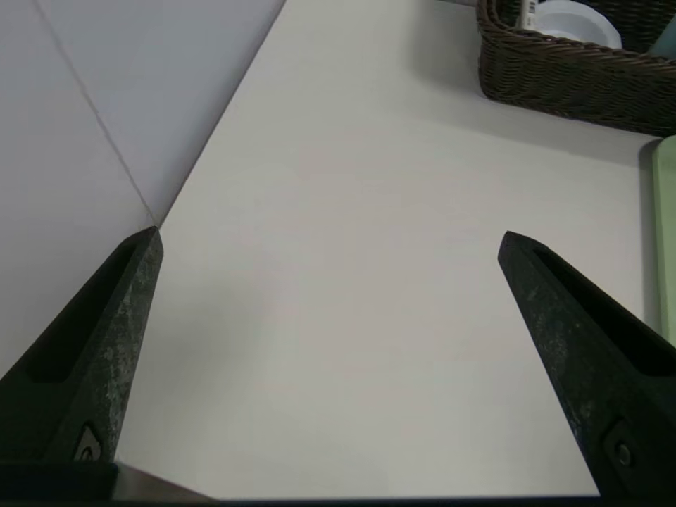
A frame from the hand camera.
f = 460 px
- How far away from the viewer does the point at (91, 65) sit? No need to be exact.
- ~28 centimeters
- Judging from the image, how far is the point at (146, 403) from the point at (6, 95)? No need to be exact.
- ~22 centimeters
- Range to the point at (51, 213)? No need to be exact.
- ~28 centimeters
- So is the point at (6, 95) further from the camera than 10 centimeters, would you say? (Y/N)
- Y
